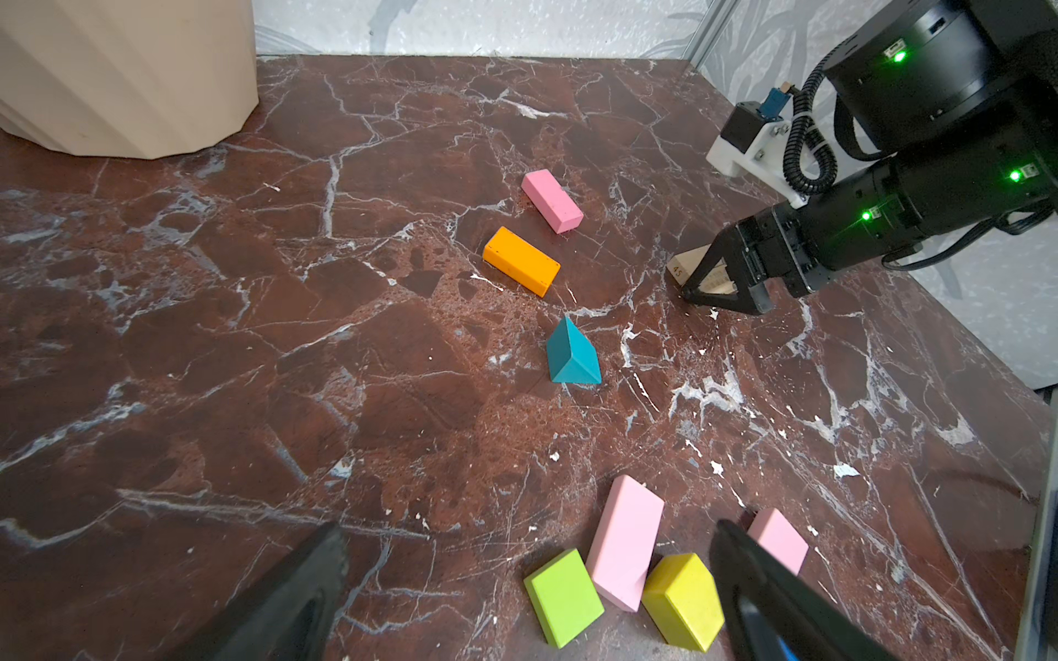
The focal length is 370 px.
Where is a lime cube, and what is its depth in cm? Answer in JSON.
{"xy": [563, 595], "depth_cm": 19.0}
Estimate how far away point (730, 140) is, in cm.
30.1
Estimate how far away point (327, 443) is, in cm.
20.3
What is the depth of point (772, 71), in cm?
64.7
